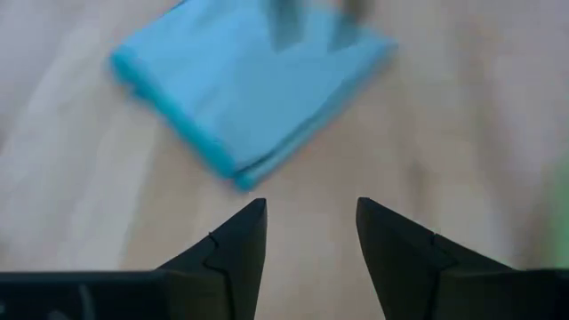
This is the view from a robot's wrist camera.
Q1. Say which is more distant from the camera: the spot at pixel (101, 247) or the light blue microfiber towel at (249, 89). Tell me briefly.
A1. The light blue microfiber towel at (249, 89).

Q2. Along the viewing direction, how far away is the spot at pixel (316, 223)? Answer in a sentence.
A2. I'd estimate 18 cm.

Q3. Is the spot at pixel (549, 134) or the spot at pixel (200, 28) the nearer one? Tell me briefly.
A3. The spot at pixel (549, 134).

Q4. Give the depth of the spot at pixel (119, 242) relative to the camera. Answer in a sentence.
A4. It's roughly 19 cm from the lens.

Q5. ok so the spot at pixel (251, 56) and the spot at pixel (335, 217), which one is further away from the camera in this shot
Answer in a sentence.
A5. It would be the spot at pixel (251, 56).

